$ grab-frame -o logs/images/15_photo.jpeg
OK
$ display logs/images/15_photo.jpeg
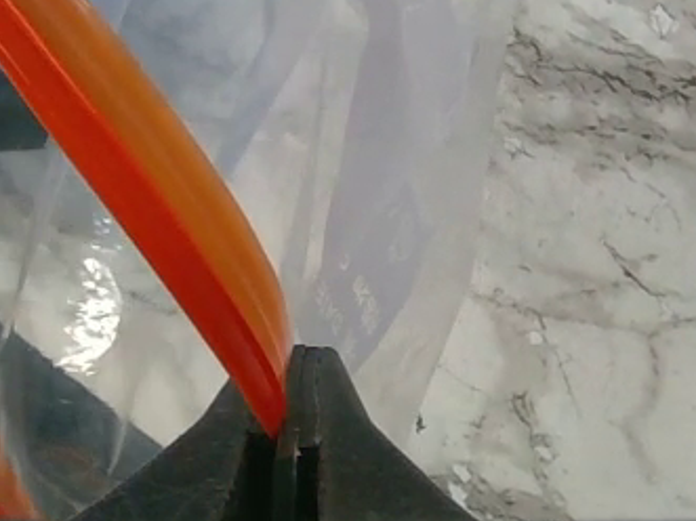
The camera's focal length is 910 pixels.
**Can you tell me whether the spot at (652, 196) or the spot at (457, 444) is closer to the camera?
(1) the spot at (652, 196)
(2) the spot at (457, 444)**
(1)

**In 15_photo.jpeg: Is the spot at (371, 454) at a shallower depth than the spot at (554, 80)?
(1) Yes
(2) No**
(1)

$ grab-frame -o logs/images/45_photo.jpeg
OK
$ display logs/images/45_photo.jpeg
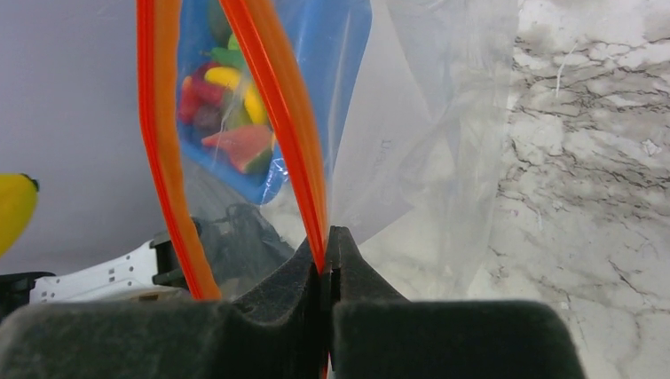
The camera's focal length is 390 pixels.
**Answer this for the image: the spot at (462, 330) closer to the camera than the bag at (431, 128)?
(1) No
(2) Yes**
(2)

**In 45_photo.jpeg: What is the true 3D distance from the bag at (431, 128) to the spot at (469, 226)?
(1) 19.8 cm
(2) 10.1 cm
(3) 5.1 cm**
(2)

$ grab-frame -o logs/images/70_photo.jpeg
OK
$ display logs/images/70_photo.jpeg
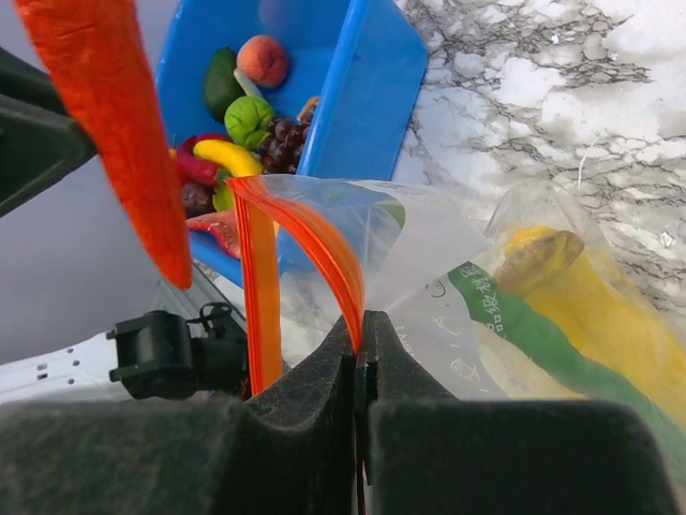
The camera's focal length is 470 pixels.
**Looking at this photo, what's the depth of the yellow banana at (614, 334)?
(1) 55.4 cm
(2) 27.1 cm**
(2)

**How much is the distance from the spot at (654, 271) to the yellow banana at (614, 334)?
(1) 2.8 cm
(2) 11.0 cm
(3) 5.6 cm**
(3)

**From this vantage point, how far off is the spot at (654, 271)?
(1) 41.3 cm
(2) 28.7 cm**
(2)

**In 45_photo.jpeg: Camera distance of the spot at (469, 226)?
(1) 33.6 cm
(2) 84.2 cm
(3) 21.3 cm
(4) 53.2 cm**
(1)

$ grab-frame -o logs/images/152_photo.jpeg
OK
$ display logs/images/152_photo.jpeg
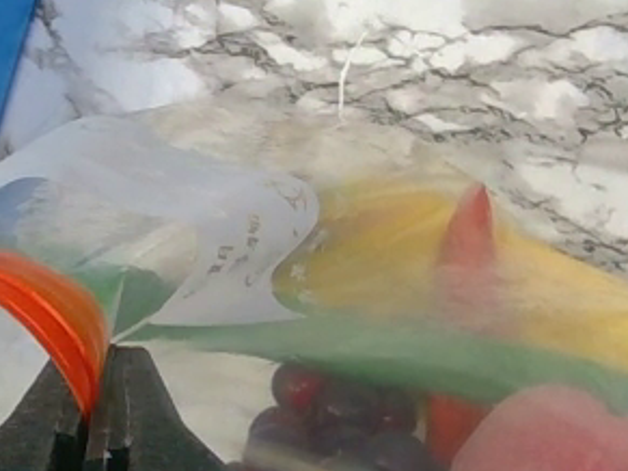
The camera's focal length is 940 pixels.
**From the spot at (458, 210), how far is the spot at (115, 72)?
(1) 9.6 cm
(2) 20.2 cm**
(2)

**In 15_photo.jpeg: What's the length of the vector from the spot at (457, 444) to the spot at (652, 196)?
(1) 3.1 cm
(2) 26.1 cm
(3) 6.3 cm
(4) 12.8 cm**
(4)

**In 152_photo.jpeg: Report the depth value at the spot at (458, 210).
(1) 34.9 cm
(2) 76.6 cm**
(1)

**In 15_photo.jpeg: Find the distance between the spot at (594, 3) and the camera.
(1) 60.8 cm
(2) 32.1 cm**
(2)

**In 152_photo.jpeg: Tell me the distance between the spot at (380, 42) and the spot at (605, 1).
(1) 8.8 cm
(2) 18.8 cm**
(1)

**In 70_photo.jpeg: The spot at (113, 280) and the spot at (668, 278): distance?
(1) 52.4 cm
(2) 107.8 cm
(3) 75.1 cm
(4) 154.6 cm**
(3)

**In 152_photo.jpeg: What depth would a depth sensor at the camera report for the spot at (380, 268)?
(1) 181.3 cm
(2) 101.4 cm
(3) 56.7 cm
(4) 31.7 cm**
(4)

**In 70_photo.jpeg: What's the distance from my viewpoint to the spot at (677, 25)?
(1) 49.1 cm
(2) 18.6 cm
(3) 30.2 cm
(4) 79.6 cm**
(3)

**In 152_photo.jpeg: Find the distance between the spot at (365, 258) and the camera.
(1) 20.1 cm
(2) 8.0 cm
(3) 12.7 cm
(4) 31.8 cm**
(4)

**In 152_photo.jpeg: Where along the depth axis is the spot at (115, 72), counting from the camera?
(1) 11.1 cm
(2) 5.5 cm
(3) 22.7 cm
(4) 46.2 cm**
(4)

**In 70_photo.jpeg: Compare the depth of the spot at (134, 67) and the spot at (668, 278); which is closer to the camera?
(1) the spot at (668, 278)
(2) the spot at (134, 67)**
(2)

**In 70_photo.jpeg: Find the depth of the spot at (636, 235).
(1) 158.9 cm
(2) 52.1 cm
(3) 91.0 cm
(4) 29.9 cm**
(4)

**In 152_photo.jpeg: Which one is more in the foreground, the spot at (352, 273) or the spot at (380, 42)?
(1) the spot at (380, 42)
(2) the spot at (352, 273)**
(2)

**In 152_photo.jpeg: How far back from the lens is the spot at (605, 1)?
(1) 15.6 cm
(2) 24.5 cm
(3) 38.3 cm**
(3)

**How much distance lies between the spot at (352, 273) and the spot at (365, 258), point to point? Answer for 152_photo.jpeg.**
1.0 cm

